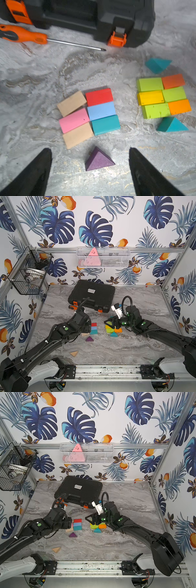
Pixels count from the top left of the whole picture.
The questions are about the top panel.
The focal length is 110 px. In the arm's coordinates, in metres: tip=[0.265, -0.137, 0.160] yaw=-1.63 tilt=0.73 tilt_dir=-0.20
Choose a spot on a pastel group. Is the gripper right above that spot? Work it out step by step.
Pastel group: at (89, 117)
Going straight down, the gripper lands at: (82, 136)
Gap right in the image ≈ 0.014 m
Gap up in the image ≈ 0.035 m
Image right, in the arm's axes = (cos(yaw), sin(yaw)) = (cos(-1.63), sin(-1.63)) = (-0.059, -0.998)
Image up, in the arm's axes = (-sin(yaw), cos(yaw)) = (0.998, -0.059)
Move = gap right × image right + gap up × image up = 0.014 × (-0.059, -0.998) + 0.035 × (0.998, -0.059) = (0.034, -0.016) m
Target = tip + move = (0.265, -0.137) + (0.034, -0.016) = (0.299, -0.153) m
Distance to move = √(0.034² + (-0.016)²) = 0.038 m
Lined up (within 0.02 m)? 0.038 ≥ 0.02, so no
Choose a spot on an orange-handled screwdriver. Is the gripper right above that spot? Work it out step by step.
Orange-handled screwdriver: at (24, 35)
Going straight down, the gripper lands at: (82, 136)
Gap right in the image ≈ -0.136 m
Gap up in the image ≈ 0.204 m
Image right, in the arm's axes = (cos(yaw), sin(yaw)) = (cos(-1.63), sin(-1.63)) = (-0.059, -0.998)
Image up, in the arm's axes = (-sin(yaw), cos(yaw)) = (0.998, -0.059)
Move = gap right × image right + gap up × image up = -0.136 × (-0.059, -0.998) + 0.204 × (0.998, -0.059) = (0.212, 0.124) m
Target = tip + move = (0.265, -0.137) + (0.212, 0.124) = (0.477, -0.013) m
Distance to move = √(0.212² + 0.124²) = 0.246 m
Lined up (within 0.02 m)? 0.246 ≥ 0.02, so no
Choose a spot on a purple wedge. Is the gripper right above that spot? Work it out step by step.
Purple wedge: at (99, 161)
Going straight down, the gripper lands at: (82, 136)
Gap right in the image ≈ 0.032 m
Gap up in the image ≈ -0.042 m
Image right, in the arm's axes = (cos(yaw), sin(yaw)) = (cos(-1.63), sin(-1.63)) = (-0.059, -0.998)
Image up, in the arm's axes = (-sin(yaw), cos(yaw)) = (0.998, -0.059)
Move = gap right × image right + gap up × image up = 0.032 × (-0.059, -0.998) + (-0.042) × (0.998, -0.059) = (-0.044, -0.029) m
Target = tip + move = (0.265, -0.137) + (-0.044, -0.029) = (0.221, -0.166) m
Distance to move = √((-0.044)² + (-0.029)²) = 0.053 m
Lined up (within 0.02 m)? 0.053 ≥ 0.02, so no
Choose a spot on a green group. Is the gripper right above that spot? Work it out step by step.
Green group: at (165, 96)
Going straight down, the gripper lands at: (82, 136)
Gap right in the image ≈ 0.199 m
Gap up in the image ≈ 0.082 m
Image right, in the arm's axes = (cos(yaw), sin(yaw)) = (cos(-1.63), sin(-1.63)) = (-0.059, -0.998)
Image up, in the arm's axes = (-sin(yaw), cos(yaw)) = (0.998, -0.059)
Move = gap right × image right + gap up × image up = 0.199 × (-0.059, -0.998) + 0.082 × (0.998, -0.059) = (0.070, -0.203) m
Target = tip + move = (0.265, -0.137) + (0.070, -0.203) = (0.335, -0.340) m
Distance to move = √(0.070² + (-0.203)²) = 0.215 m
Lined up (within 0.02 m)? 0.215 ≥ 0.02, so no
